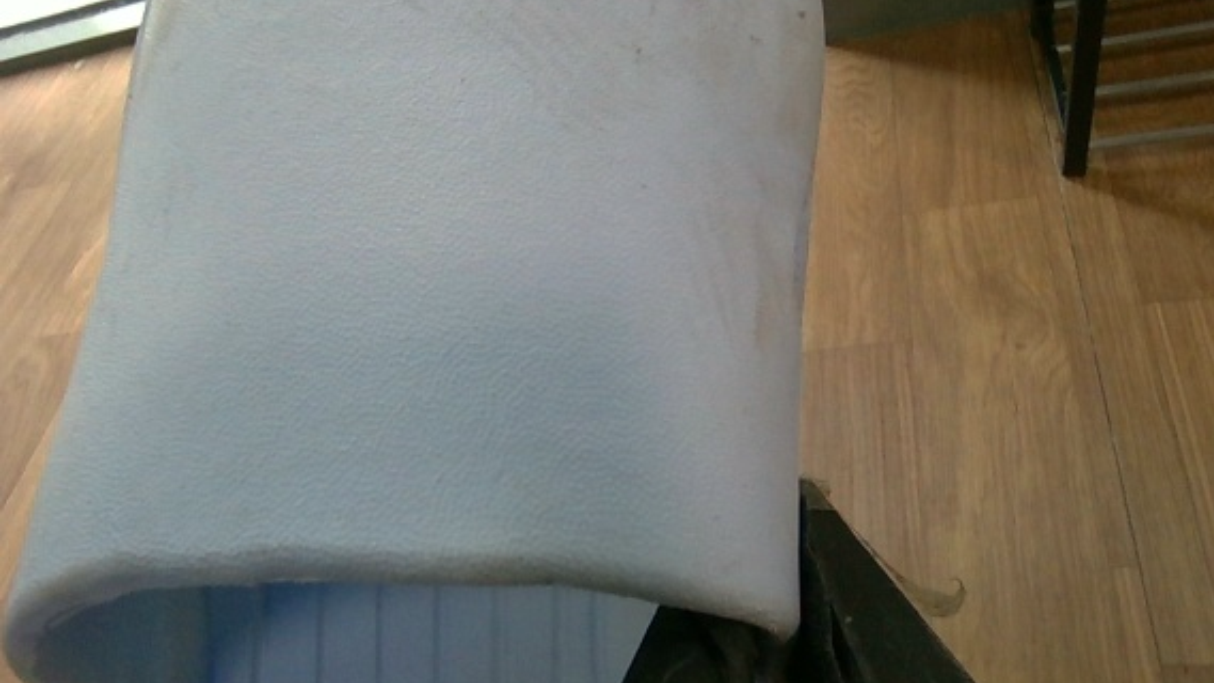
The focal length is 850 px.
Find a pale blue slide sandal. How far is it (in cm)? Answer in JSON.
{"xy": [468, 274], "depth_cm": 7.3}
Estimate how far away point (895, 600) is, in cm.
7.4
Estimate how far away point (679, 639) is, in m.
0.07
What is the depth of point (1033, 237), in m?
0.66
